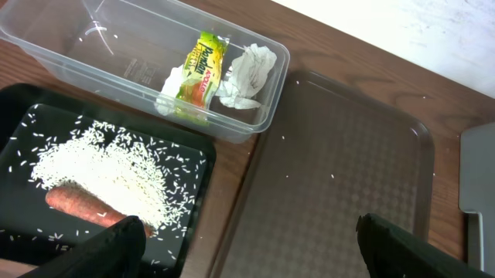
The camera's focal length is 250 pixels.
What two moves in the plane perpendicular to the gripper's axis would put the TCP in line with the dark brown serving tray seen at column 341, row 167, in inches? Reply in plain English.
Aligning the claw with the dark brown serving tray seen at column 341, row 167 in gripper coordinates takes 6 inches right and 6 inches down.
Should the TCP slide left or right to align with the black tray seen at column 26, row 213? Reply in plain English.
Relative to the end effector, the black tray seen at column 26, row 213 falls on the left.
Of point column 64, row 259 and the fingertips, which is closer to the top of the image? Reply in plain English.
The fingertips are closer to the top edge than point column 64, row 259.
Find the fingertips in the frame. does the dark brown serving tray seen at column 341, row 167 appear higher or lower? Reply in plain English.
The dark brown serving tray seen at column 341, row 167 is higher in the frame.
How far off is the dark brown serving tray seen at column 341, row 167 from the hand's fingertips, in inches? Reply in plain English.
Measured at the fingertips, my distance to the dark brown serving tray seen at column 341, row 167 is 14 inches.
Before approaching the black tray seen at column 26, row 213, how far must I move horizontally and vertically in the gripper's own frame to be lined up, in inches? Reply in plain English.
Aligning the claw with the black tray seen at column 26, row 213 in the tool frame takes 11 inches left and 6 inches down.
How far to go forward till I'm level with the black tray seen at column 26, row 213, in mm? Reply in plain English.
In the gripper's forward direction, the gap from the tips to the black tray seen at column 26, row 213 measures 160 millimeters.
